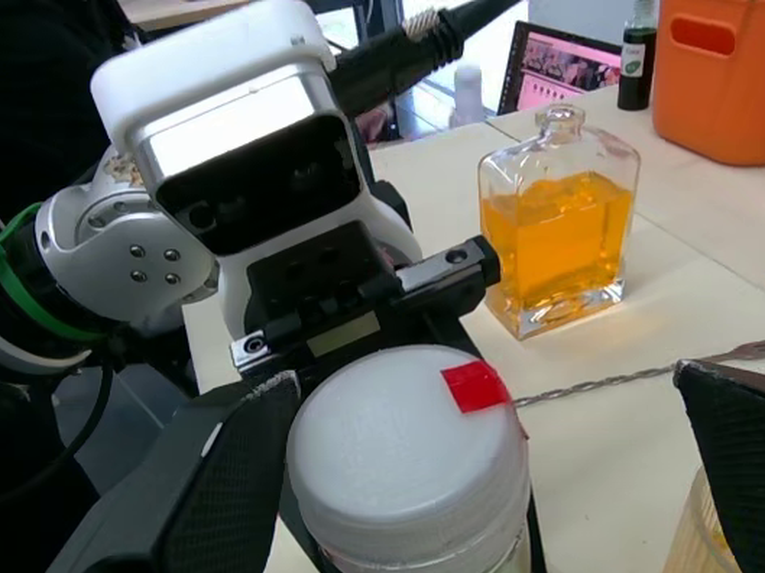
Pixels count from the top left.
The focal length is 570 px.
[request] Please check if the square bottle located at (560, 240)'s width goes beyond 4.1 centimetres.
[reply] yes
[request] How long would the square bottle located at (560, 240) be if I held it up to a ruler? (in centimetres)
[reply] 14.2 centimetres
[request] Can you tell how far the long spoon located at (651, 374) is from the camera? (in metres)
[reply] 0.357 metres
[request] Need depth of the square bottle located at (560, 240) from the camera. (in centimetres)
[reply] 35.6 centimetres
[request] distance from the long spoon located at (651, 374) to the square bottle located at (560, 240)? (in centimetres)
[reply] 10.1 centimetres
